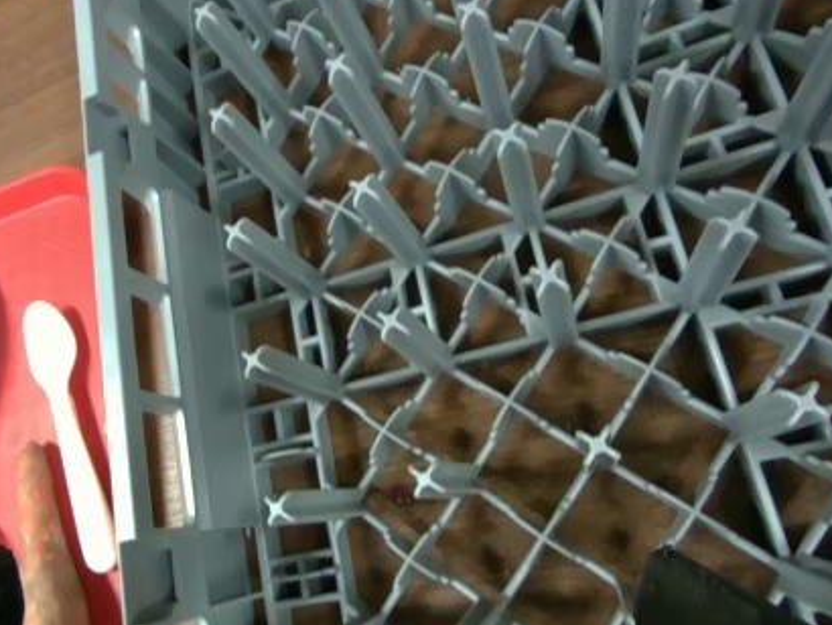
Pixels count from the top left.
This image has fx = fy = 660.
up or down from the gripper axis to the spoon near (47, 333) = Down
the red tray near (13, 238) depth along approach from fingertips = 13.2 in
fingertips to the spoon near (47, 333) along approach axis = 11.0 in
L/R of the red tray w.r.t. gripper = Left
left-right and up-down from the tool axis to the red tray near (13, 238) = Left by 8.0 in / down by 1.7 in
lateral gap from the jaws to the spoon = Left by 6.5 in
